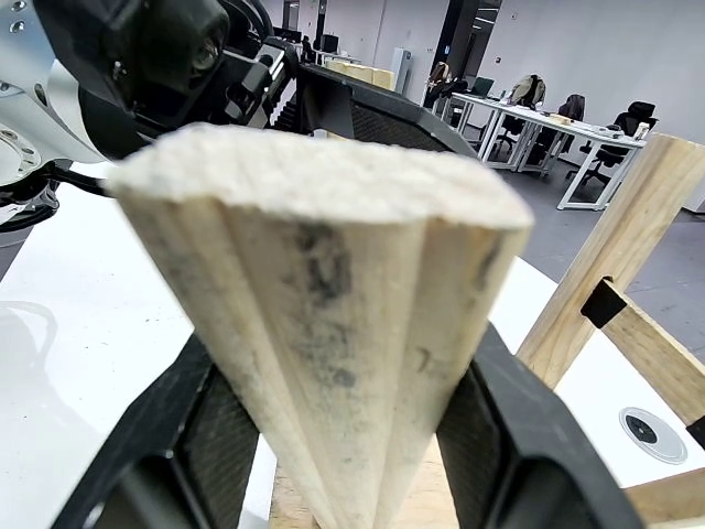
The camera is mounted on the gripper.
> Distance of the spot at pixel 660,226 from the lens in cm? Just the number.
17.0
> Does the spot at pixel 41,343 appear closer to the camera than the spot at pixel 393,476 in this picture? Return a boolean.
false
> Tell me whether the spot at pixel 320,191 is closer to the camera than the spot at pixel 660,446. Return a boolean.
true
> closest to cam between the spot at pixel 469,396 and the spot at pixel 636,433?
spot at pixel 469,396
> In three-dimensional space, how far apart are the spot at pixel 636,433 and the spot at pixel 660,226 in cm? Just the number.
22.7
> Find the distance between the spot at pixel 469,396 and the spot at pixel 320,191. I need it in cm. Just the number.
4.6
